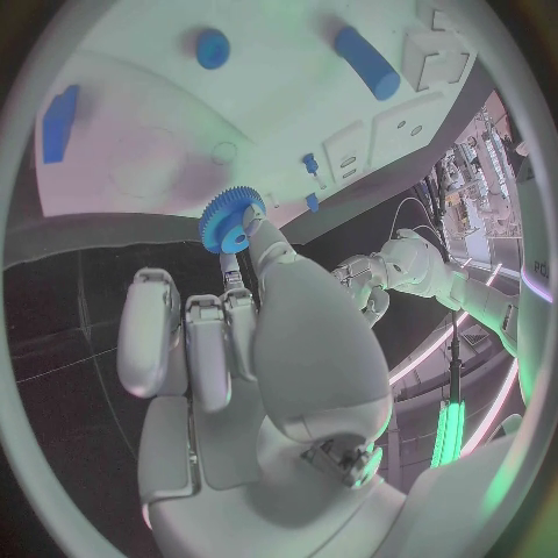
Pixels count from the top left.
How far is the surface at (x=235, y=150) away from the surface at (x=169, y=198)? Tell me briefly.
About 7.9 cm apart.
How much farther from the viewer is the surface at (x=407, y=302) than the surface at (x=169, y=198)? Tell me briefly.
by 77.2 cm
Who's closer to the camera, the surface at (x=193, y=206) or the surface at (x=224, y=140)? Tell me briefly.
The surface at (x=224, y=140), it seems.
What is the distance between the surface at (x=193, y=206) and the surface at (x=224, y=140), measured point to point? Tell me briefly.
Around 8.6 cm, point to point.
distance from the surface at (x=400, y=188) to the surface at (x=276, y=138)? Tell me briefly.
About 59.4 cm, straight-line.
